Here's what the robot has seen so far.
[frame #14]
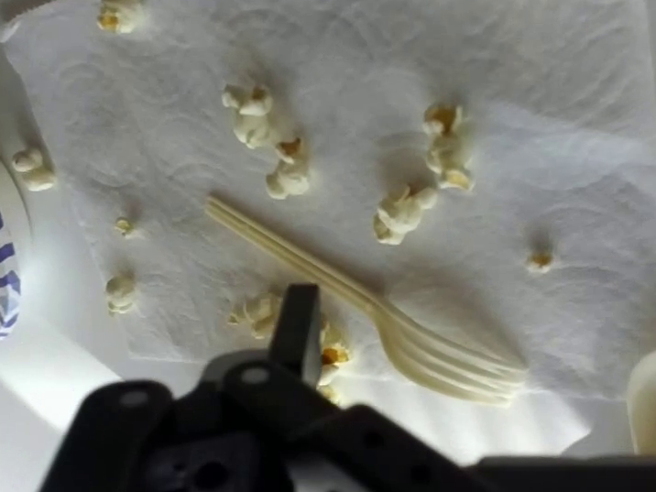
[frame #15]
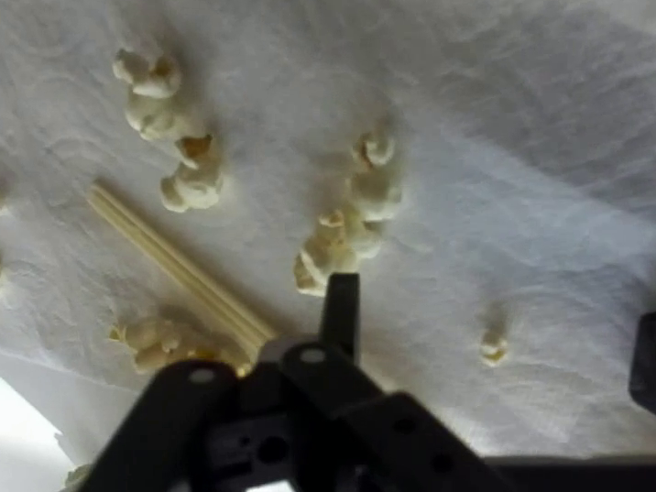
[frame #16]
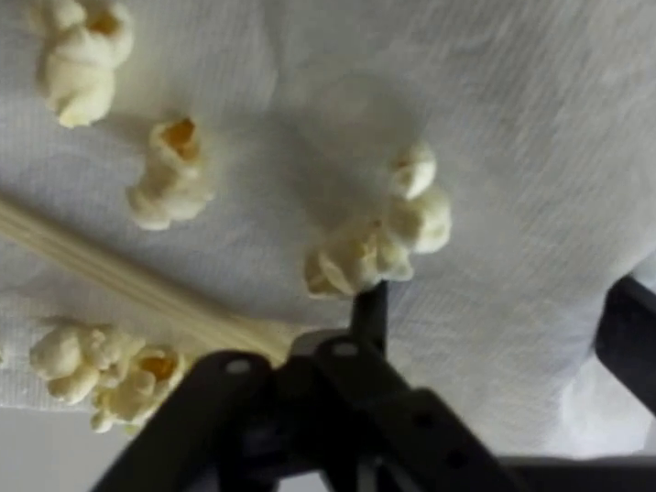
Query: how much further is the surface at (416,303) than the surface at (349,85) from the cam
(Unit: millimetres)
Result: 32mm
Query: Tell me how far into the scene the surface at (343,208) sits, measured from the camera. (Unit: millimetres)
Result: 144mm
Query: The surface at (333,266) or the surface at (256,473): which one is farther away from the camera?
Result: the surface at (333,266)
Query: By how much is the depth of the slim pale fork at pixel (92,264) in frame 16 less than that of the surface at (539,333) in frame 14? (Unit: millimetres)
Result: 69mm
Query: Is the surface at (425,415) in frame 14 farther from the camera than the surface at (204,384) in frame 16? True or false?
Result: true
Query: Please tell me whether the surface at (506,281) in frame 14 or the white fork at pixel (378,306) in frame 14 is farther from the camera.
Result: the white fork at pixel (378,306) in frame 14
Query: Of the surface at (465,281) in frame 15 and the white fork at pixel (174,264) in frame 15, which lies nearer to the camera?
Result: the surface at (465,281) in frame 15
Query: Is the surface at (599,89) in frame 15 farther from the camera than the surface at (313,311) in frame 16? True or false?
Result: false
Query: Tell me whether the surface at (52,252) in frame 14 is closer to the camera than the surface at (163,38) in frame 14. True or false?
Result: false
